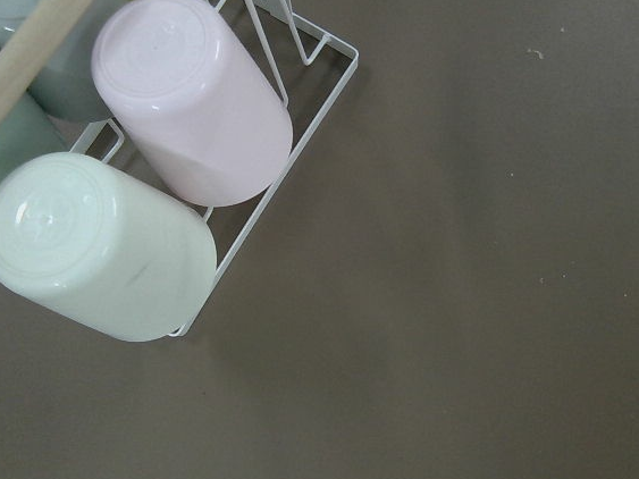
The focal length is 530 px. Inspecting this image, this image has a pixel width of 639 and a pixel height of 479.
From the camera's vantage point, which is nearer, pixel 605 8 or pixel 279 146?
pixel 279 146

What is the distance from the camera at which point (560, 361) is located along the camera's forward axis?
333 mm

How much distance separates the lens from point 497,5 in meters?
0.374

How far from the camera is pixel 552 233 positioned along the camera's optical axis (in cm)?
34.6

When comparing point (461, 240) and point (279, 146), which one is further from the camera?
point (461, 240)

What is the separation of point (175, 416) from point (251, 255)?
0.111 m

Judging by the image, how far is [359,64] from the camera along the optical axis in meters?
0.369

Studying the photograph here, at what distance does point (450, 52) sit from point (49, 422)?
361 millimetres

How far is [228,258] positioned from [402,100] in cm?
16.0

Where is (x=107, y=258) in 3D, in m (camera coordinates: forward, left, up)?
(0.190, 0.076, -0.007)

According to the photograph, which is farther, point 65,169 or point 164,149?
point 164,149

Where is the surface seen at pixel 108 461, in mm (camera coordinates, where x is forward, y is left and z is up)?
(330, 131, -138)

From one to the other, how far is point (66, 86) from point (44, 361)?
187 millimetres

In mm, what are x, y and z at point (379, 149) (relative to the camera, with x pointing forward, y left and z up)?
(359, -41, 61)

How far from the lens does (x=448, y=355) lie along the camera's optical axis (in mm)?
335

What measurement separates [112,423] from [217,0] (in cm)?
29.6

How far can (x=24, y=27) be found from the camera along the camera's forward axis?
0.192m

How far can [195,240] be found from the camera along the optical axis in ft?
0.808

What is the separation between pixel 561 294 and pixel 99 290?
27.9 centimetres

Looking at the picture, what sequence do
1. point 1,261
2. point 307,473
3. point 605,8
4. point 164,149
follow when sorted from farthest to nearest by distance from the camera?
1. point 605,8
2. point 307,473
3. point 164,149
4. point 1,261

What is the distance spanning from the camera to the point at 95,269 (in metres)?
0.189

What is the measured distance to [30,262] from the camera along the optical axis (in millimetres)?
187

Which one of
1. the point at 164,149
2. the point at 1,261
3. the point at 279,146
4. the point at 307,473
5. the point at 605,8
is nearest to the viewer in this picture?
the point at 1,261
